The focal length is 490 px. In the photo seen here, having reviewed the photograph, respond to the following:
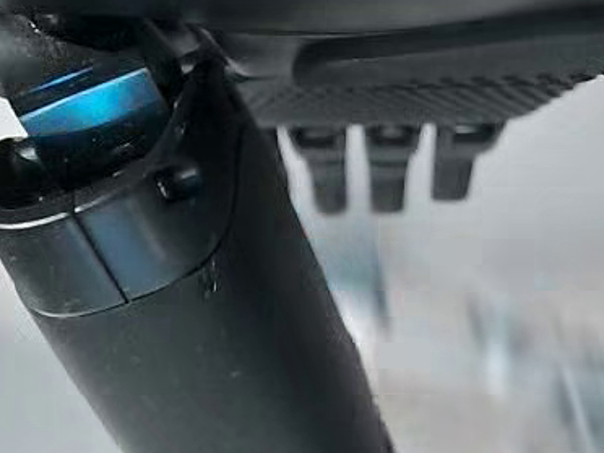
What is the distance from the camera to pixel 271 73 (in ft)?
0.238

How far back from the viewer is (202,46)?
66 mm

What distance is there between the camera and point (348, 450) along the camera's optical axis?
85 mm

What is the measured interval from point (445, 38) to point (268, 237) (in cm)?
3.6

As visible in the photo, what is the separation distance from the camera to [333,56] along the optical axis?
0.225 ft

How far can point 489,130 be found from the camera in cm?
12.9

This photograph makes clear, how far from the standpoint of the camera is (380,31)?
0.062m

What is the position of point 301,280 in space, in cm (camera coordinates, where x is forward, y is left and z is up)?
(7.9, 0.0, -0.9)

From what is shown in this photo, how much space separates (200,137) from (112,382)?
35 millimetres

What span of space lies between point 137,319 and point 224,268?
1.3 centimetres

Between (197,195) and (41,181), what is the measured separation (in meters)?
0.022

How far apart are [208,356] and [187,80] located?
0.036m

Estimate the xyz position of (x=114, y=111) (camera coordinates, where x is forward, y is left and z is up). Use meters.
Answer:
(0.061, 0.022, 0.013)

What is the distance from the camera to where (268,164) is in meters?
0.075

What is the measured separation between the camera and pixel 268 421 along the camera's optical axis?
73 millimetres

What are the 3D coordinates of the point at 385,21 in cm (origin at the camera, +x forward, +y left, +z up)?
(6.0, -1.0, 2.4)

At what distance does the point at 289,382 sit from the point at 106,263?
3.2 cm

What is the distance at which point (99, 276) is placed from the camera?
0.060 metres
